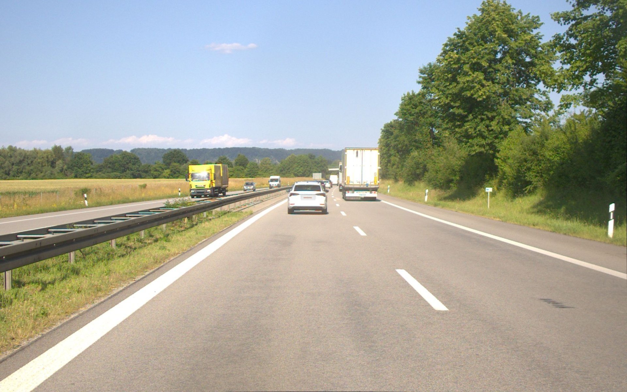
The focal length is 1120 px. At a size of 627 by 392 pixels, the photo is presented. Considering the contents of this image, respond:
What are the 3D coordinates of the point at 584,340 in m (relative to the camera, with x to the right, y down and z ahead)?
(2.63, 1.42, 10.78)

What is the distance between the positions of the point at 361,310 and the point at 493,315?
5.00 ft

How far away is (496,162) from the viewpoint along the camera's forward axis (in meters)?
77.7

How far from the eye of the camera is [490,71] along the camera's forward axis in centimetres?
7235

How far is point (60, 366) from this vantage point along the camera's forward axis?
8908mm

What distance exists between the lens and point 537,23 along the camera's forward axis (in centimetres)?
7327

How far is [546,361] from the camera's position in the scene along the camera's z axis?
945 cm

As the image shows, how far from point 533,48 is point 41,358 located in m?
69.0

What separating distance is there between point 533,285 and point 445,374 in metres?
7.98

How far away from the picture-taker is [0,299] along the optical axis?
12798 millimetres

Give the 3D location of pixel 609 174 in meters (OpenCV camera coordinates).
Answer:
(12.01, -0.70, 45.09)

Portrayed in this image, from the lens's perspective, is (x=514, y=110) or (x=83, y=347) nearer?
(x=83, y=347)

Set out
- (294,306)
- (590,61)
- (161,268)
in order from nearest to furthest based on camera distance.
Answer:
(294,306), (161,268), (590,61)

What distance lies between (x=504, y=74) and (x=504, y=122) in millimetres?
3157

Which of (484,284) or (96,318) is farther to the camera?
(484,284)

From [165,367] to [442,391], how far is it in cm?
235

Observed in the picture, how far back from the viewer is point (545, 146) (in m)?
57.3

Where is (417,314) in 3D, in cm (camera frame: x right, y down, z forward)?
(120, 138, 1268)

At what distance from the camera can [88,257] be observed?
1924cm

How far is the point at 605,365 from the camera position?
367 inches

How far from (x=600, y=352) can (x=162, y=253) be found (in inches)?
501

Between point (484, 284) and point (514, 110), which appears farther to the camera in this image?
point (514, 110)

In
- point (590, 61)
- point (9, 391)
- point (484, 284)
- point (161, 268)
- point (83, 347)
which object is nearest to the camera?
point (9, 391)
